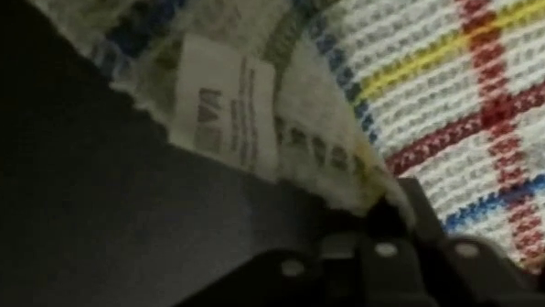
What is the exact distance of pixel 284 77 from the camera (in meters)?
0.162

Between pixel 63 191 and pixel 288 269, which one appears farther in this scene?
pixel 63 191

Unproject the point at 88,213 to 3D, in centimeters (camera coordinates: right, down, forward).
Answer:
(-5.5, 1.8, 20.1)

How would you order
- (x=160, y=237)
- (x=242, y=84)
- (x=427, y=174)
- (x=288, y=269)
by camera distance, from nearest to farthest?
(x=288, y=269)
(x=242, y=84)
(x=427, y=174)
(x=160, y=237)

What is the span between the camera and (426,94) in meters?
0.176

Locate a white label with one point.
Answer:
[226,105]

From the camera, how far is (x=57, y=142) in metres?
0.190

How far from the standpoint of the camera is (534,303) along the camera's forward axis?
4.07 inches

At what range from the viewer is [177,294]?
216mm

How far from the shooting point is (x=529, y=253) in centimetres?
19.8

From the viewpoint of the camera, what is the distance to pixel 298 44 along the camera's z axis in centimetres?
16.4

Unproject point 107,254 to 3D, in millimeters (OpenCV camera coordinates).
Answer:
(-51, 31, 208)

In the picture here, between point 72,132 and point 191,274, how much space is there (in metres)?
0.059

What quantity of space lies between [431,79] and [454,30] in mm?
13

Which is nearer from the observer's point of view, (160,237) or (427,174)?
(427,174)

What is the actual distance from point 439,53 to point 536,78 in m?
0.028

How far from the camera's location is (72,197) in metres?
0.198

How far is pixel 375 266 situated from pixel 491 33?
0.080 m
